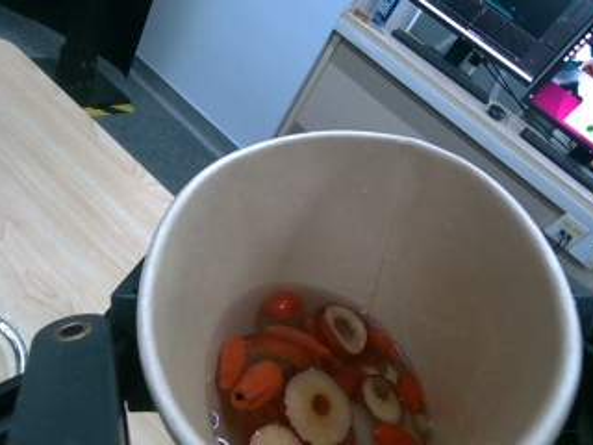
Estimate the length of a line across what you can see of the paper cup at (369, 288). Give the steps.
Actual size ≈ 7.3 cm
Edge pixels: (139, 288), (567, 288)
Size in pixels = 567 − 139 = 428 px
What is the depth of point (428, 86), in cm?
123.9
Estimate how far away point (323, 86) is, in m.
1.443
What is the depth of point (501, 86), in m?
1.624
